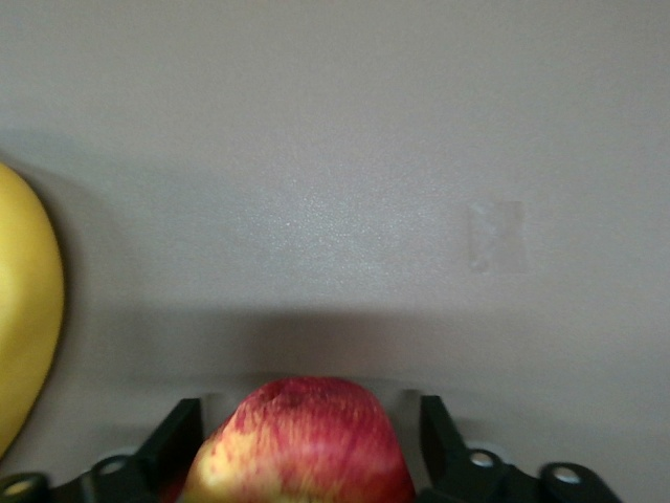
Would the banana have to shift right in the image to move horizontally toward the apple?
Yes

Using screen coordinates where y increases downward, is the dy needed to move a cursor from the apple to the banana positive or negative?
Negative

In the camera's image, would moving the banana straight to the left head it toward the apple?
No

